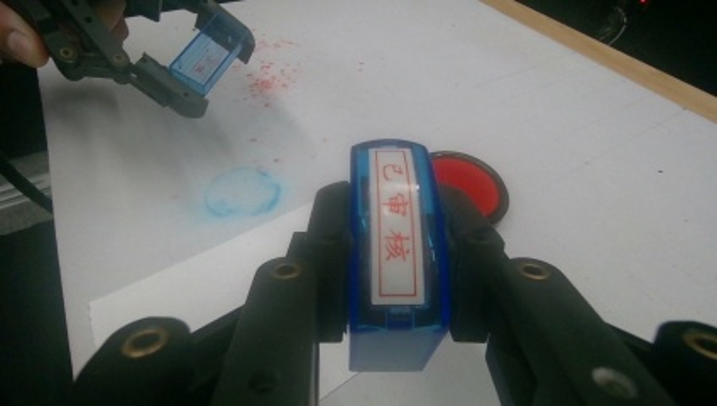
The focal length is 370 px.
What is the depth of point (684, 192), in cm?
26.6
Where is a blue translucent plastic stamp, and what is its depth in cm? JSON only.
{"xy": [399, 317], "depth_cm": 7.9}
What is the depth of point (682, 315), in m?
0.201
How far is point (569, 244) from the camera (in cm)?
22.9
